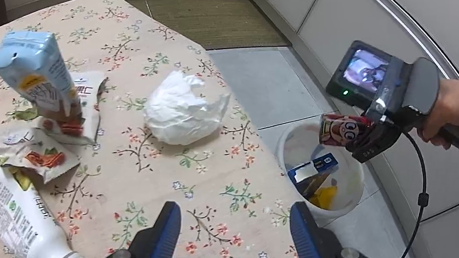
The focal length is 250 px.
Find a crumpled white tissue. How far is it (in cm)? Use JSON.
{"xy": [185, 114], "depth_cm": 23.0}
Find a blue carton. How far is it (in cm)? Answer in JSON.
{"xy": [35, 74], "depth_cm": 13.6}
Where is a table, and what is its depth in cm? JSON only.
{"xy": [172, 183], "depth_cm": 23.9}
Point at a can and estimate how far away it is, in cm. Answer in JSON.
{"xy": [342, 134], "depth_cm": 36.3}
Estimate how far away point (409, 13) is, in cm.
42.2
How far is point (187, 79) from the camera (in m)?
0.253
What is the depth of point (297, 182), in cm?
36.5
